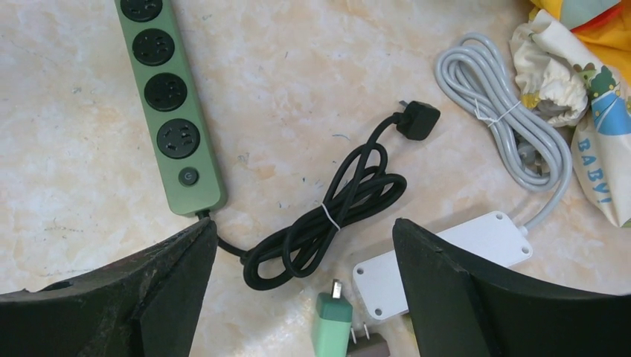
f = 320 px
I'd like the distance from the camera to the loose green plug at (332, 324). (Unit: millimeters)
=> The depth is 260 mm.
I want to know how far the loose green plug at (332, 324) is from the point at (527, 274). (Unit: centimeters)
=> Around 21.8 cm, point to point.
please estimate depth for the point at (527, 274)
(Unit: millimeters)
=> Estimated at 329 mm.
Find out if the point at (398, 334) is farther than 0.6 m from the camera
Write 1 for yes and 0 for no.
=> 0
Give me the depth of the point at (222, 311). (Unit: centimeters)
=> Depth: 29.1 cm.
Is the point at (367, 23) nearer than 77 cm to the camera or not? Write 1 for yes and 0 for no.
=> 1
